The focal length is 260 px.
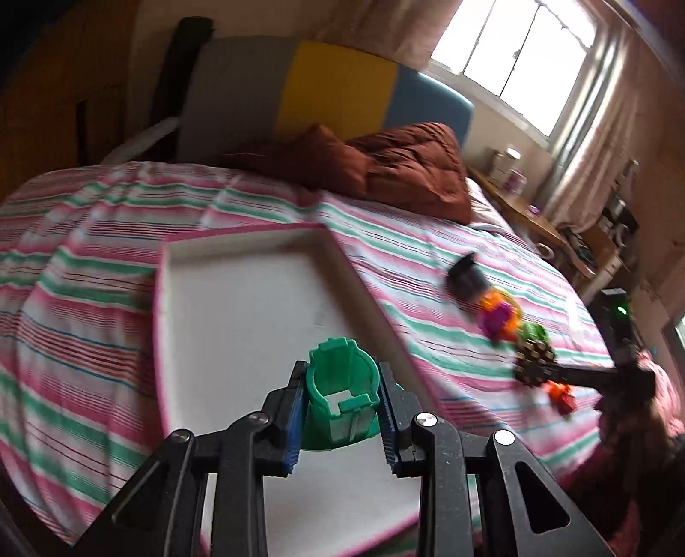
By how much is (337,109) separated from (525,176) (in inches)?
52.15

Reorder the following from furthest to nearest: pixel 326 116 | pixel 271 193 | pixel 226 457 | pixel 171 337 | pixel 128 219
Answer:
1. pixel 326 116
2. pixel 271 193
3. pixel 128 219
4. pixel 171 337
5. pixel 226 457

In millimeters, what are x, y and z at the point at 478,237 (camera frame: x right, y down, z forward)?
(320, -145, 536)

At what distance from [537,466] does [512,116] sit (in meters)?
1.74

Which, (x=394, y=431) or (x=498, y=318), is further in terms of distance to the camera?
(x=498, y=318)

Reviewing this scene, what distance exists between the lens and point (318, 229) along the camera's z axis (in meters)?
0.30

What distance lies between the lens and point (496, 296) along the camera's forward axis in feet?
1.17

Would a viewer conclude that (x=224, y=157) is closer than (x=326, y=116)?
Yes

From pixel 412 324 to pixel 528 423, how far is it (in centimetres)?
20.2

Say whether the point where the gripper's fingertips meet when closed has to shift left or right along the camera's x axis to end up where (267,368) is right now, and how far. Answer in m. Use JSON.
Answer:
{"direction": "left", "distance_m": 0.058}

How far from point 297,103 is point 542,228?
1.17 metres

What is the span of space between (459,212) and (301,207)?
366mm

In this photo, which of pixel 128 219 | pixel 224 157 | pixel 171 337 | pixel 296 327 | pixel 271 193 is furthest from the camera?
pixel 224 157

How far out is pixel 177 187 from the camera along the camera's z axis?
0.33 meters

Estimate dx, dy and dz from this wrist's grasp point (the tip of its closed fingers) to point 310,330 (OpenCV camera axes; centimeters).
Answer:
(-2.7, -0.7, 10.6)

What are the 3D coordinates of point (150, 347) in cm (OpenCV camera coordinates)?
(-15.9, 4.0, 17.6)

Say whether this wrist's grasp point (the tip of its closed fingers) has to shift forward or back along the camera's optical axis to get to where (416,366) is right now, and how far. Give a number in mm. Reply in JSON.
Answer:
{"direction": "forward", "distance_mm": 76}

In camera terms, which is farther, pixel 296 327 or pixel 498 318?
pixel 498 318

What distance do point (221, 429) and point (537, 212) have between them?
1.53 meters

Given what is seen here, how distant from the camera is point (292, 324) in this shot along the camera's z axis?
9.25 inches

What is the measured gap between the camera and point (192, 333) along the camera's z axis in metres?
0.20

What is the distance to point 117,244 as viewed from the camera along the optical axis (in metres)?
0.23

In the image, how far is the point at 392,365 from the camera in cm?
22.9

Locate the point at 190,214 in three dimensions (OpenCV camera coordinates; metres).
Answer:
(-0.199, -0.115, 0.297)

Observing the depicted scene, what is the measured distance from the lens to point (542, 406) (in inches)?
10.31

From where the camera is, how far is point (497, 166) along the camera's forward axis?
98.4cm

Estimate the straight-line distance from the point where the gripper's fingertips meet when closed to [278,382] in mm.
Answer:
87
